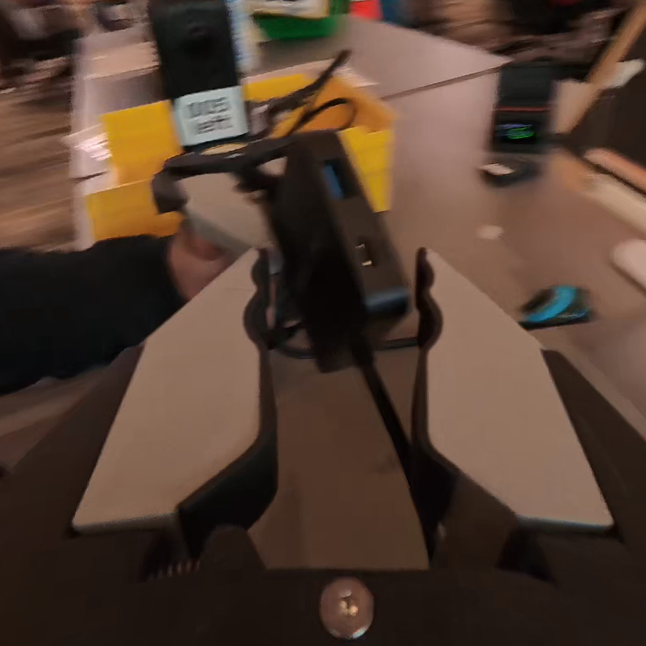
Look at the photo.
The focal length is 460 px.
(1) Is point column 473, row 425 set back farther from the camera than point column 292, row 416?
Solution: No
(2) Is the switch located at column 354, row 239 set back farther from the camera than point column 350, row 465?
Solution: No
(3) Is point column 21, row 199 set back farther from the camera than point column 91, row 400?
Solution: Yes
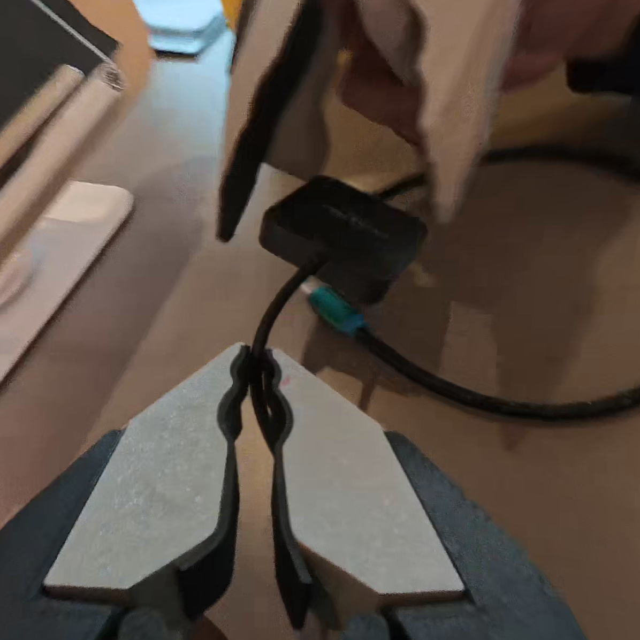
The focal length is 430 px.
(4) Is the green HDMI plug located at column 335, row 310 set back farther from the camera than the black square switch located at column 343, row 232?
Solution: Yes
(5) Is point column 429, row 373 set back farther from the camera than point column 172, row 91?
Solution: No
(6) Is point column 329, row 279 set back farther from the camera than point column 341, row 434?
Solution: Yes
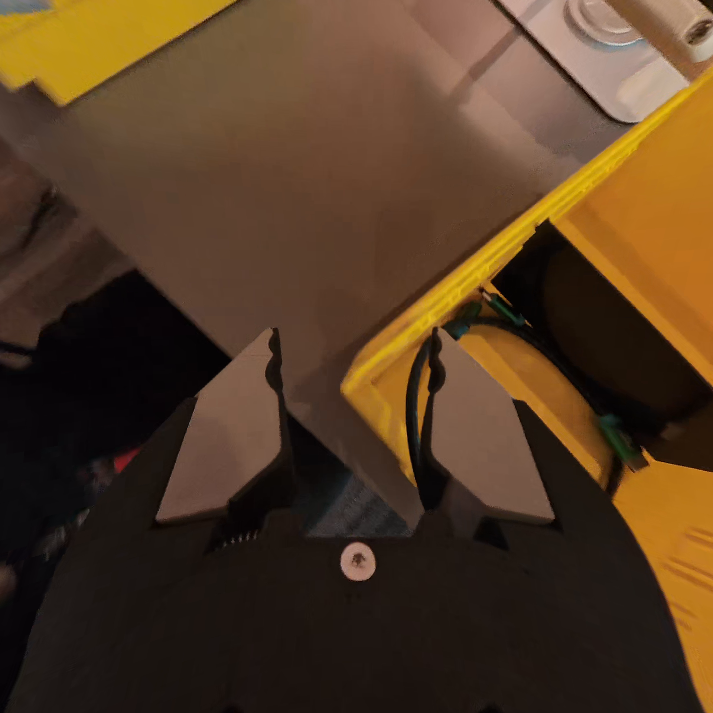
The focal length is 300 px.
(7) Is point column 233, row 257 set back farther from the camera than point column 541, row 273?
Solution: Yes
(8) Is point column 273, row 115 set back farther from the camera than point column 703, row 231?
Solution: Yes
